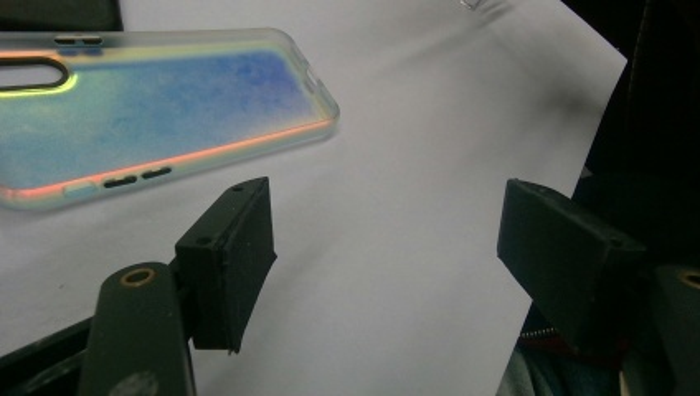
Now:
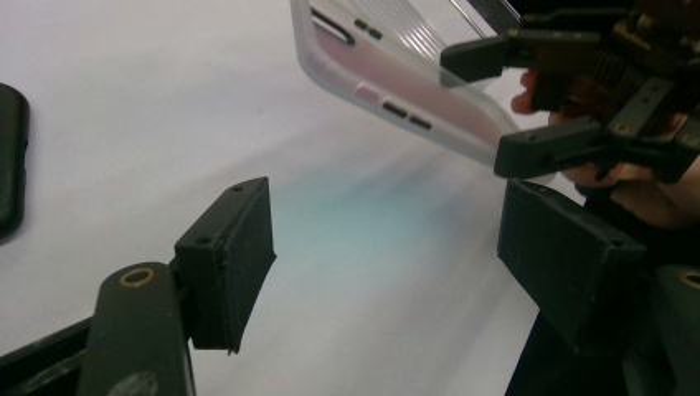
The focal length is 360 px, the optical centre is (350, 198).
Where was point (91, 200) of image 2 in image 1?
[175, 32]
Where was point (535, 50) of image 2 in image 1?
moved
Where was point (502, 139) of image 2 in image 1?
moved
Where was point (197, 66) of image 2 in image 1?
out of view
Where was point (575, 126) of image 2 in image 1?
out of view
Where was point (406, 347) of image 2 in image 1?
[467, 177]
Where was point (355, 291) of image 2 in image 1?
[413, 129]
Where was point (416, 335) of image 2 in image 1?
[474, 170]
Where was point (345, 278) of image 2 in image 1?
[402, 118]
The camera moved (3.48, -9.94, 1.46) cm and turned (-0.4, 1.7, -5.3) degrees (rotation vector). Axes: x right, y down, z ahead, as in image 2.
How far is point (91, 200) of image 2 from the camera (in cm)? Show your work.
Same point in image 1: (175, 32)
Lens distortion: small
Without the rotation = (175, 32) rotated by (0.4, -1.7, 5.3) degrees = (178, 10)
Disparity in y = 10 - 200 = -190 px
Pixels from centre = 10 - 198 = -188 px
Depth = (focal length * move down - pixels from centre * move ahead) / disparity = (360 * (-9.94) - (-188) * 1.46) / (-190) = (-3578.4 - (-274.48)) / (-190) = -3303.92 / (-190) = 17.4 cm
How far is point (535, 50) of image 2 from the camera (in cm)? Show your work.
Same point in image 1: it moved, so can't triangulate
Estimated depth ~ 19.8 cm
